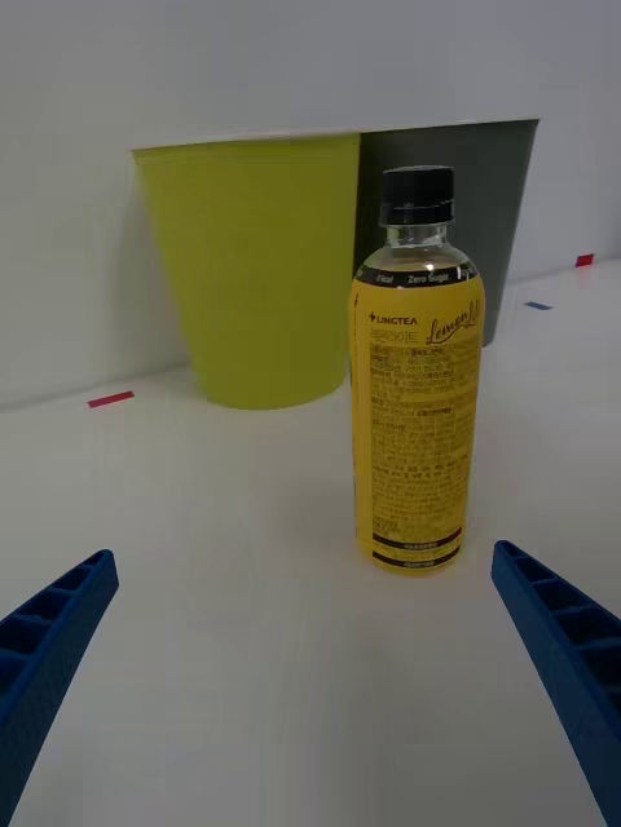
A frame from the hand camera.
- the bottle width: 6 cm
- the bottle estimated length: 20 cm
